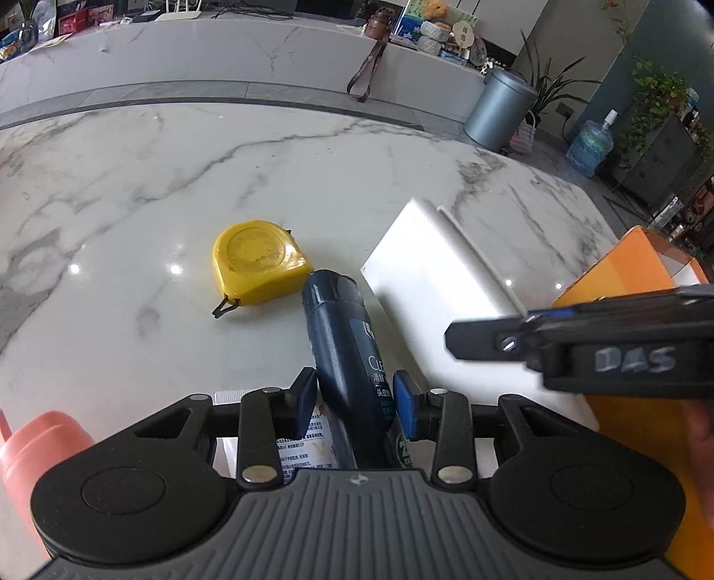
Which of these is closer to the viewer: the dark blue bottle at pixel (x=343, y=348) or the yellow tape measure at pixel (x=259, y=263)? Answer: the dark blue bottle
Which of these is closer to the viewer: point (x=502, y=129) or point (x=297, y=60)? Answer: point (x=297, y=60)
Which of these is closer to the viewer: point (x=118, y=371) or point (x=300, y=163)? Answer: point (x=118, y=371)
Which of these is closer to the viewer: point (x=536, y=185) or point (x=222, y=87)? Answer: point (x=536, y=185)
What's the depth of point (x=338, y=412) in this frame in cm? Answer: around 13.2 centimetres
